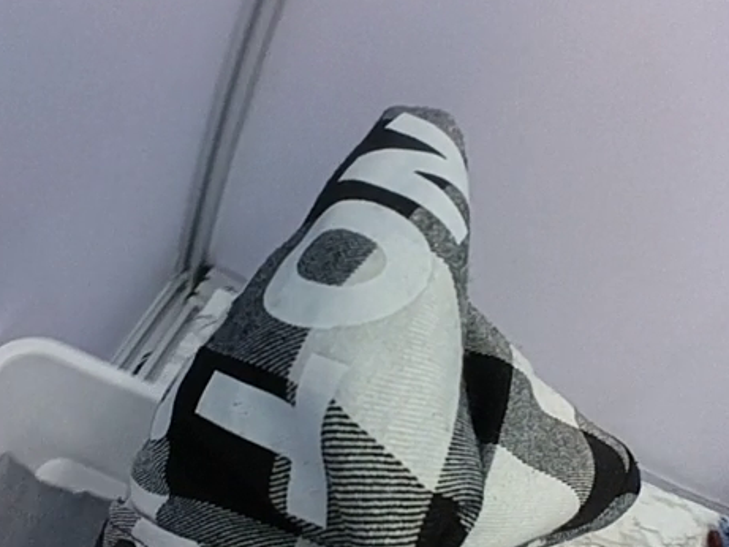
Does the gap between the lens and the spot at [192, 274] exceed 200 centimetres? Nope
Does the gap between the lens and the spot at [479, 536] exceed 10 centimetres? Nope
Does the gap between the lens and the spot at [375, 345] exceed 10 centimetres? Nope
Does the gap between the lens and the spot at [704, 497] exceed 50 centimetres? Yep
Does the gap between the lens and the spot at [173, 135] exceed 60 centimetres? Nope
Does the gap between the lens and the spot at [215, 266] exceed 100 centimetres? Nope
